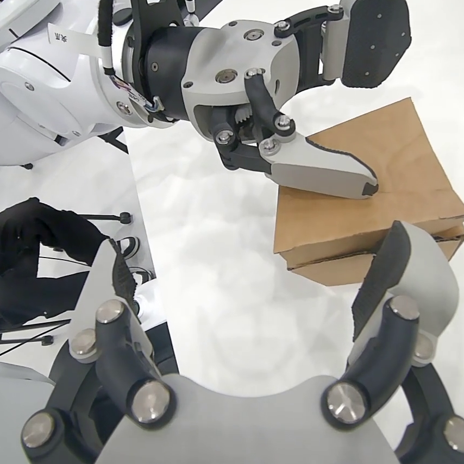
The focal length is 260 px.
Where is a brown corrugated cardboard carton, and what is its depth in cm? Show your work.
Pixel: (329, 238)
Opposite edges: (275, 237), (444, 172)
Size in pixels = sqrt((444 - 275)^2 + (237 - 172)^2) = 181 px
Real size ≈ 8.9 cm
Distance from the camera = focal length * real size / size in pixels = 260 * 8.9 / 181 = 12.8 cm
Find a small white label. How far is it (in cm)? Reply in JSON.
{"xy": [80, 43], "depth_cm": 15.8}
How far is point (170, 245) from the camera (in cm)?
30.5
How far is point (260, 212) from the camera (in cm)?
26.4
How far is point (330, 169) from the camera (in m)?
0.124
